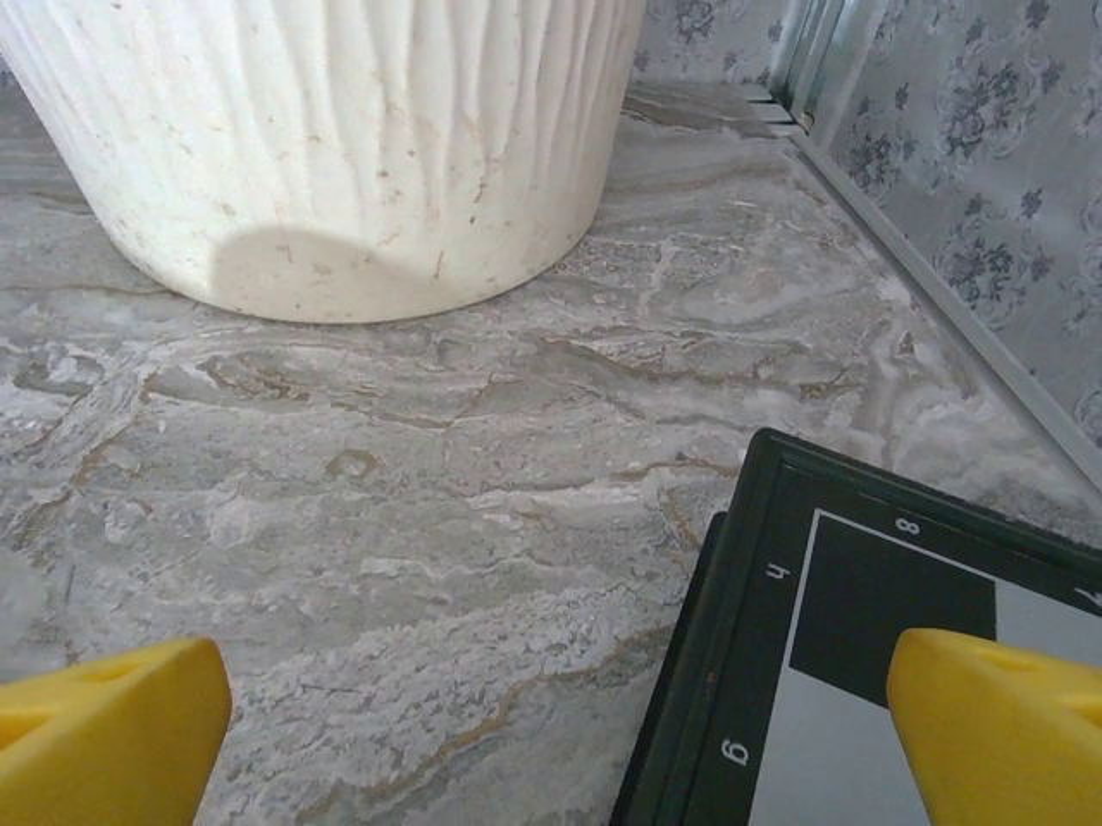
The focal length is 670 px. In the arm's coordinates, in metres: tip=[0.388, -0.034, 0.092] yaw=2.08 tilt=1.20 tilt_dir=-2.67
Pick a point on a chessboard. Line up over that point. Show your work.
Chessboard: pixel (861, 654)
Where the gripper would land: (536, 807)
Gap right in the image ≈ 0.064 m
Gap up in the image ≈ 0.018 m
Image right, in the arm's axes = (cos(yaw), sin(yaw)) = (cos(2.08), sin(2.08)) = (-0.487, 0.873)
Image up, in the arm's axes = (-sin(yaw), cos(yaw)) = (-0.873, -0.487)
Move = gap right · image right + gap up · image up = 0.064 · (-0.487, 0.873) + 0.018 · (-0.873, -0.487) = (-0.047, 0.047) m
New position = tip + move = (0.388, -0.034) + (-0.047, 0.047) = (0.341, 0.013) m
Distance to move = √((-0.047)² + 0.047²) = 0.066 m
Lined up to begin with (within 0.02 m)? 0.066 ≥ 0.02, so no
